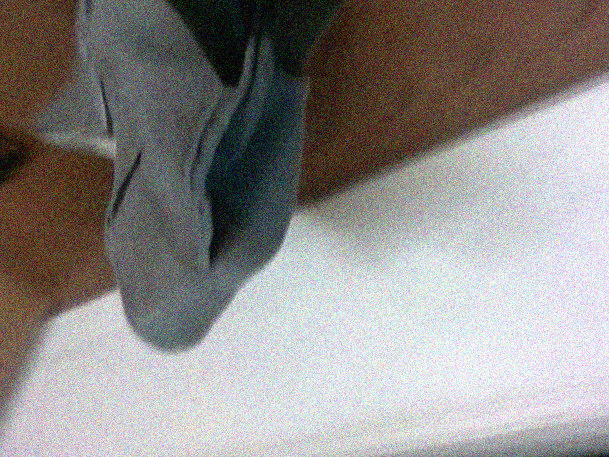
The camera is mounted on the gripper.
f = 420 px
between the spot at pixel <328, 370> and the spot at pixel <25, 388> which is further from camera the spot at pixel <25, 388>
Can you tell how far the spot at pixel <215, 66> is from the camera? 7.3 centimetres
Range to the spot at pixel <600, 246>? 42.1 centimetres
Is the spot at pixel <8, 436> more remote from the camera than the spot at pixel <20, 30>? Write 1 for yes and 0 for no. 1
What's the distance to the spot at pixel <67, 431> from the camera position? 59.8 centimetres
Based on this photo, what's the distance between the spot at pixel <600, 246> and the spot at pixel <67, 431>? 72.0 centimetres
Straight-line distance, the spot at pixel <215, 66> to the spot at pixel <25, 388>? 89.0 centimetres
